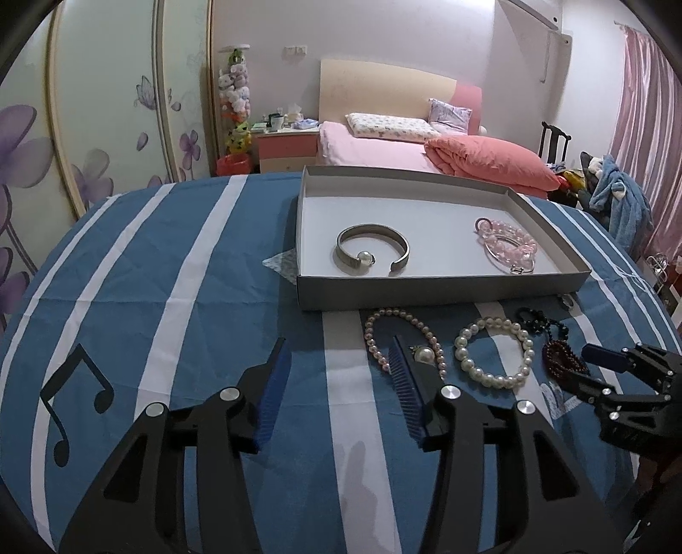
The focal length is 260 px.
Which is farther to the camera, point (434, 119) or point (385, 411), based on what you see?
point (434, 119)

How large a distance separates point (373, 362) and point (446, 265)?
128mm

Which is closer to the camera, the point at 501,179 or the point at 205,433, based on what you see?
the point at 205,433

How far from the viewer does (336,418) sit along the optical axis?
0.135 m

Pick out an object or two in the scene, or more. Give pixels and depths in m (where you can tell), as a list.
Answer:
- pink pearl strand [386, 337]
- nightstand [286, 145]: 1.718 m
- cloth [171, 298]: 0.187 m
- white pearl bracelet [495, 354]
- pink bead bracelet [510, 245]
- pink bed [405, 141]: 1.645 m

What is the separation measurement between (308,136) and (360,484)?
194.9 cm

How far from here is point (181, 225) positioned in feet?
0.870

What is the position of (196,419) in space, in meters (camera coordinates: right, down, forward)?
(-0.044, 0.043, 0.063)

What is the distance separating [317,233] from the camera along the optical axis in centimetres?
26.0

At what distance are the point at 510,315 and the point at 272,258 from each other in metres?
0.221

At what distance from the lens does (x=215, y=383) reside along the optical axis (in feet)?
0.467

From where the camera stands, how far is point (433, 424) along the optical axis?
0.218 ft

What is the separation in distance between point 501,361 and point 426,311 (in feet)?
0.240

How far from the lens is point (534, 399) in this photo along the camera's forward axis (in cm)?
13.9

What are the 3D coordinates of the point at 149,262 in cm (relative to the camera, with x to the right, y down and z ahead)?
(-19.5, -1.5, 21.7)

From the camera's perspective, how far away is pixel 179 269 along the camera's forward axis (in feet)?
0.697

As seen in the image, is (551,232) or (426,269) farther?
(551,232)

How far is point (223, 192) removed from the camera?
0.327 m
